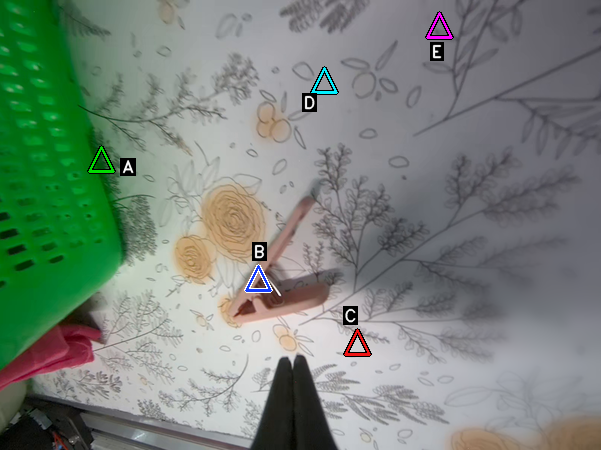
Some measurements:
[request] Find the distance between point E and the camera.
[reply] 0.082 meters
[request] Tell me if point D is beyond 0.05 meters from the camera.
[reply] yes
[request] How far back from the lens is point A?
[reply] 0.155 meters
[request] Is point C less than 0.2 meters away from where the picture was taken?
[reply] yes
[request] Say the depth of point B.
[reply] 0.136 meters
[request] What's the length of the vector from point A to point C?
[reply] 0.183 meters
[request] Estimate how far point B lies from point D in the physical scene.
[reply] 0.093 meters
